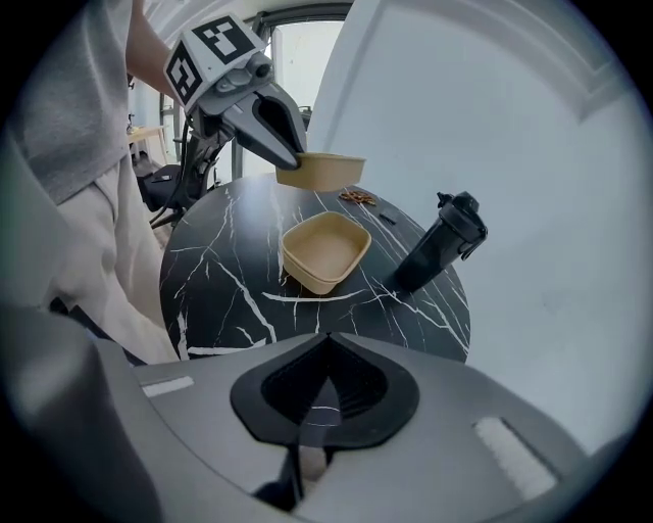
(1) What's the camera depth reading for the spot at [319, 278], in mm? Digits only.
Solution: 216
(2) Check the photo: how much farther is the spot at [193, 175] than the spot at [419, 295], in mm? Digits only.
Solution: 402
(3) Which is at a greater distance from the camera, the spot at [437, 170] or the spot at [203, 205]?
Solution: spot at [437, 170]
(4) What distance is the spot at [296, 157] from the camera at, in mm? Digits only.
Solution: 162
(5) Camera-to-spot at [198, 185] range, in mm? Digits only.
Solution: 784
